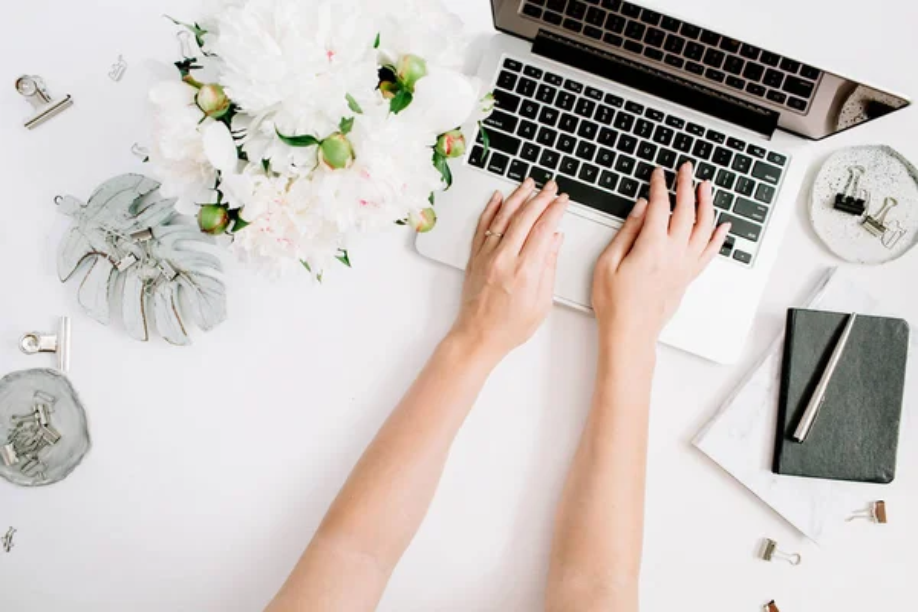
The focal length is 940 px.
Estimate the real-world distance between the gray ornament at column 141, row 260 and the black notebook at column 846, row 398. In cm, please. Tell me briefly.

The distance is about 66.3 cm.

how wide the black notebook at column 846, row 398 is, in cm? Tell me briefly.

Around 11.2 cm across.

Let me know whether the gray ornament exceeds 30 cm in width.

no

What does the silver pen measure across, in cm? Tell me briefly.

Something like 0.9 cm.

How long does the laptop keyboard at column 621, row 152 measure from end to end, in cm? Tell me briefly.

26.7 cm end to end.

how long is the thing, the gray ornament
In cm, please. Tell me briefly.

That's around 18.9 cm.

